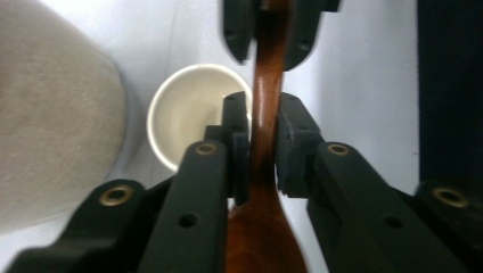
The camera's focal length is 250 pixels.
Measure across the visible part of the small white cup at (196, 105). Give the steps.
Physical size: about 6.1 cm
Endpoints: (149, 139), (240, 76)
Size in the image = sqrt((240 - 149)^2 + (139 - 76)^2) = 111 px
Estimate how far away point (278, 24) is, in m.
0.091
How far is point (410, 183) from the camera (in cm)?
16.7
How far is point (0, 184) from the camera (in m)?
0.124
